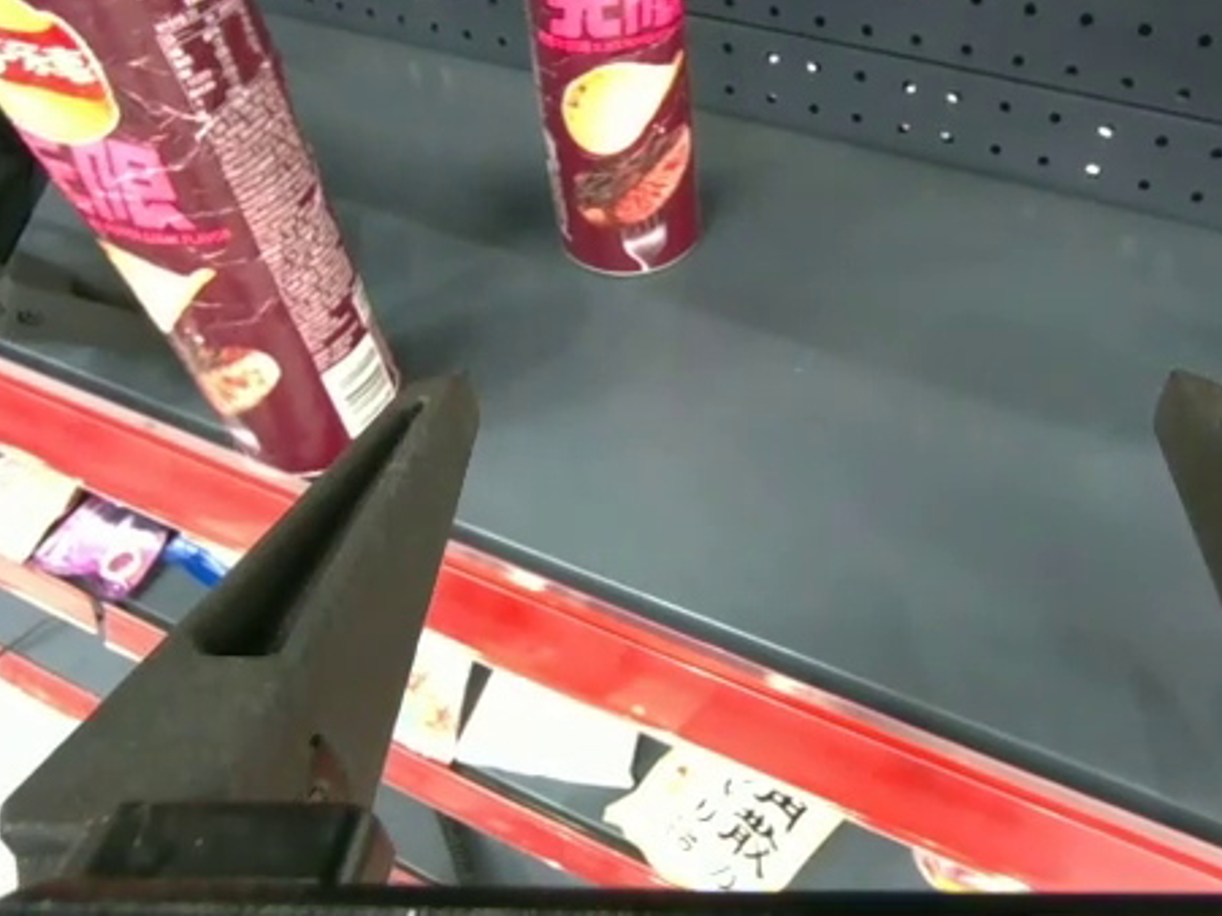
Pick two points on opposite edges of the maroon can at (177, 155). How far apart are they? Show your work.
True size: about 6.2 cm
Endpoints: (90, 224), (279, 75)
Size in the image = sqrt((279 - 90)^2 + (224 - 75)^2) = 241 px
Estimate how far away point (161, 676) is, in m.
0.07
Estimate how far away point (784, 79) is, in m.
0.47
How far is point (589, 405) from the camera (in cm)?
35.7
